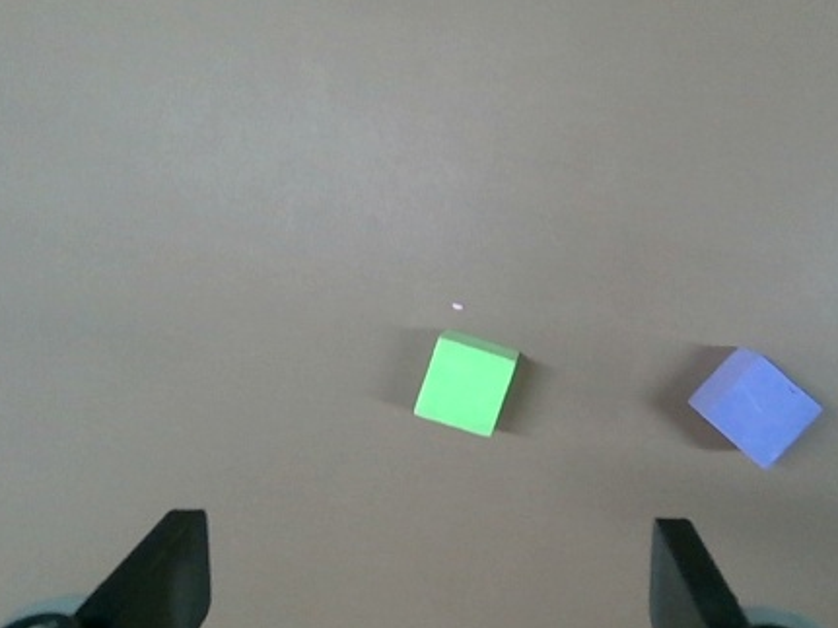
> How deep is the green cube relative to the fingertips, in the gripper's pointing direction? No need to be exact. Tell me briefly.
Approx. 38 cm.
